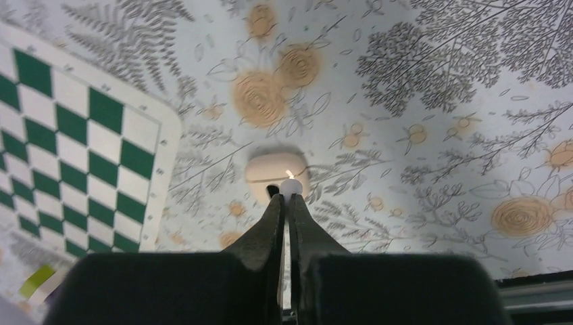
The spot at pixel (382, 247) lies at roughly 271 millimetres from the camera.
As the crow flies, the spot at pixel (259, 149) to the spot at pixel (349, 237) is 118 millimetres.
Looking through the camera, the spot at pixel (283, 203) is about 133 millimetres away.
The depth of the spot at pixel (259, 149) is 251 millimetres.
